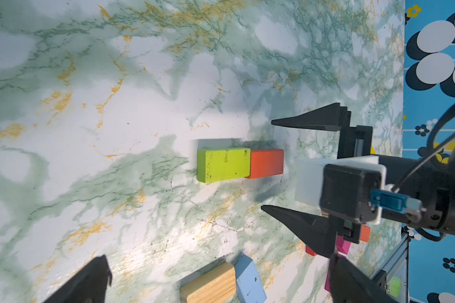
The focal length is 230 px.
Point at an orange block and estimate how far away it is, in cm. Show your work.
Position in the image: (266, 163)
Endpoints: (265, 150), (265, 177)
Size in pixels = 177 - 150 = 27 px
Real size ≈ 3.0 cm
Depth = focal length * real size / size in pixels = 230 * 3.0 / 27 = 25.6 cm
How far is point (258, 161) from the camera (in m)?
0.263
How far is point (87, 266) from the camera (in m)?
0.084
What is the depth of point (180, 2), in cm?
21.3
